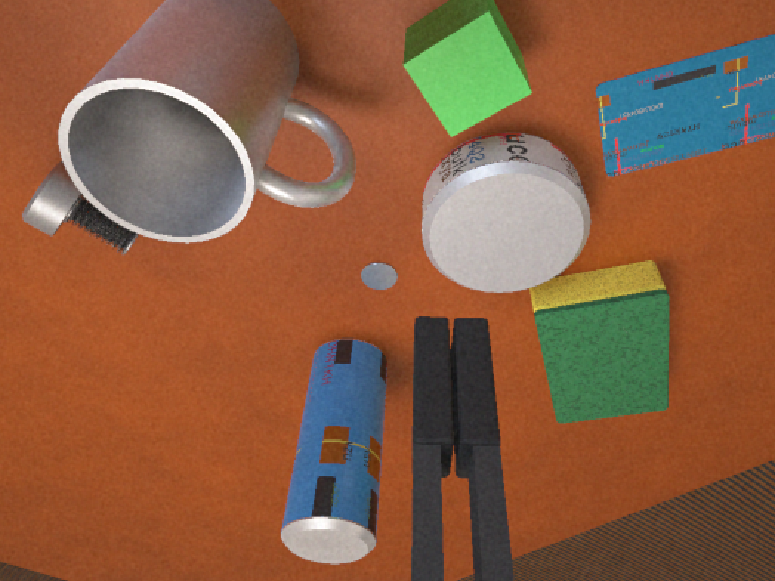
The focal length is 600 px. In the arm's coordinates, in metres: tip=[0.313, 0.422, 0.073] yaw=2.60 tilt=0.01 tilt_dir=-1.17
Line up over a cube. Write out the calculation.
Cube: at (466, 59)
Where the gripper would land: (441, 70)
Offset right in the picture ≈ 0.010 m
Offset up in the picture ≈ 0.005 m
Picture right, in the arm's axes = (cos(yaw), sin(yaw)) = (cos(2.60), sin(2.60)) = (-0.857, 0.516)
Picture up, in the arm's axes = (-sin(yaw), cos(yaw)) = (-0.516, -0.857)
Move = offset right × picture right + offset up × picture up = 0.010 × (-0.857, 0.516) + 0.005 × (-0.516, -0.857) = (-0.011, 0.001) m
Goal = tip + move = (0.313, 0.422) + (-0.011, 0.001) = (0.302, 0.423) m
Distance to move = √((-0.011)² + 0.001²) = 0.011 m
Lined up to begin with (within 0.02 m)? 0.011 < 0.02, so yes
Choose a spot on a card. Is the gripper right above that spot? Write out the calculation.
Card: at (697, 104)
Where the gripper would land: (441, 70)
Offset right in the picture ≈ 0.125 m
Offset up in the picture ≈ -0.029 m
Picture right, in the arm's axes = (cos(yaw), sin(yaw)) = (cos(2.60), sin(2.60)) = (-0.857, 0.516)
Picture up, in the arm's axes = (-sin(yaw), cos(yaw)) = (-0.516, -0.857)
Move = offset right × picture right + offset up × picture up = 0.125 × (-0.857, 0.516) + (-0.029) × (-0.516, -0.857) = (-0.092, 0.089) m
Goal = tip + move = (0.313, 0.422) + (-0.092, 0.089) = (0.221, 0.511) m
Distance to move = √((-0.092)² + 0.089²) = 0.128 m
Lined up (within 0.02 m)? 0.128 ≥ 0.02, so no
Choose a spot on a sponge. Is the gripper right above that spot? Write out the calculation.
Sponge: at (605, 342)
Where the gripper would land: (441, 70)
Offset right in the picture ≈ 0.109 m
Offset up in the picture ≈ -0.168 m
Picture right, in the arm's axes = (cos(yaw), sin(yaw)) = (cos(2.60), sin(2.60)) = (-0.857, 0.516)
Picture up, in the arm's axes = (-sin(yaw), cos(yaw)) = (-0.516, -0.857)
Move = offset right × picture right + offset up × picture up = 0.109 × (-0.857, 0.516) + (-0.168) × (-0.516, -0.857) = (-0.007, 0.200) m
Goal = tip + move = (0.313, 0.422) + (-0.007, 0.200) = (0.306, 0.622) m
Distance to move = √((-0.007)² + 0.200²) = 0.200 m
Lined up (within 0.02 m)? 0.200 ≥ 0.02, so no
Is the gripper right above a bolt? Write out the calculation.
Bolt: at (73, 206)
Where the gripper would land: (441, 70)
Offset right in the picture ≈ -0.186 m
Offset up in the picture ≈ -0.084 m
Picture right, in the arm's axes = (cos(yaw), sin(yaw)) = (cos(2.60), sin(2.60)) = (-0.857, 0.516)
Picture up, in the arm's axes = (-sin(yaw), cos(yaw)) = (-0.516, -0.857)
Move = offset right × picture right + offset up × picture up = -0.186 × (-0.857, 0.516) + (-0.084) × (-0.516, -0.857) = (0.203, -0.024) m
Goal = tip + move = (0.313, 0.422) + (0.203, -0.024) = (0.516, 0.398) m
Distance to move = √(0.203² + (-0.024)²) = 0.204 m
Lined up (within 0.02 m)? 0.204 ≥ 0.02, so no
